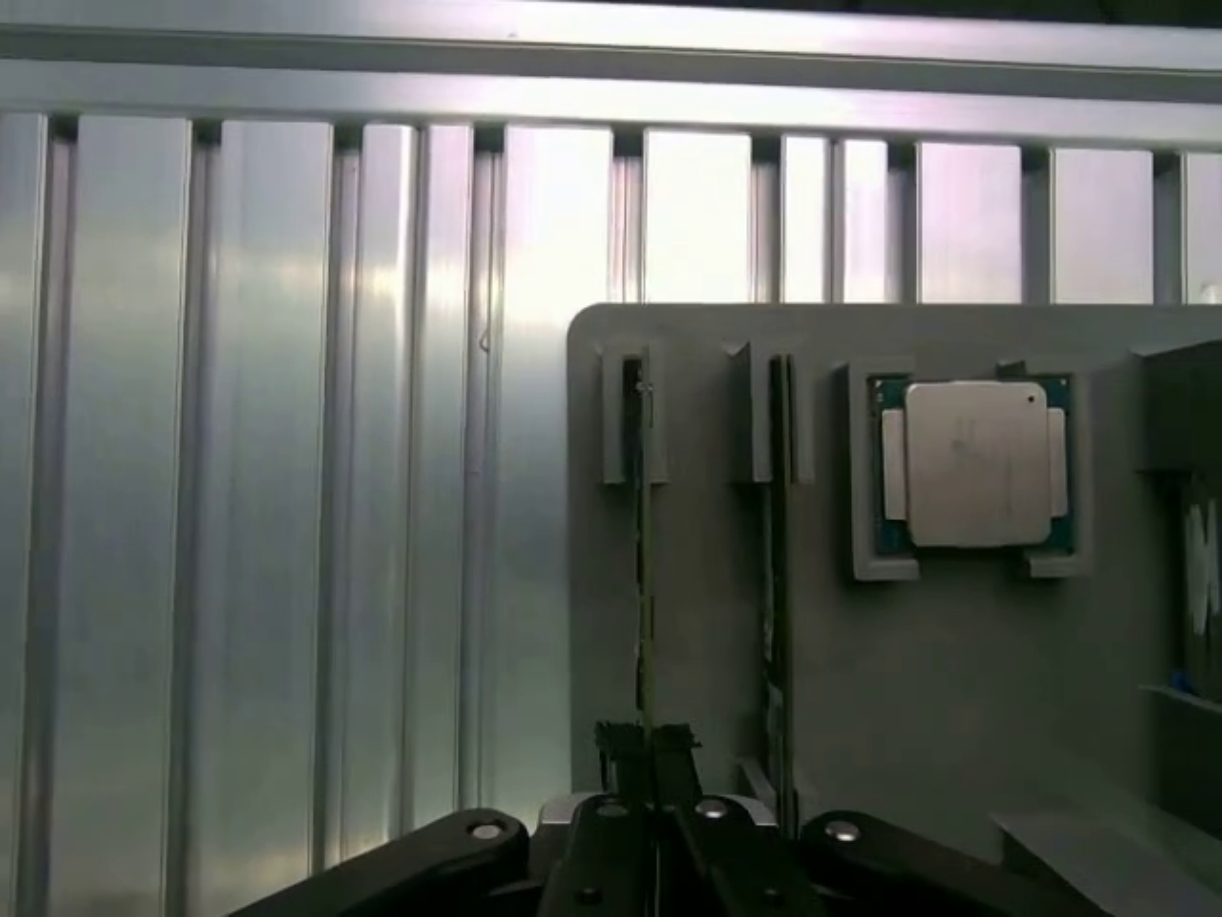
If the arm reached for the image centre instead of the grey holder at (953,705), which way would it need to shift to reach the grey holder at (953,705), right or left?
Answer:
Right
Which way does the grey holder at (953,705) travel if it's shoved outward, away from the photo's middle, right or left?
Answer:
Right
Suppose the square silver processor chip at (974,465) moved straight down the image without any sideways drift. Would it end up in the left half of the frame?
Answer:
No
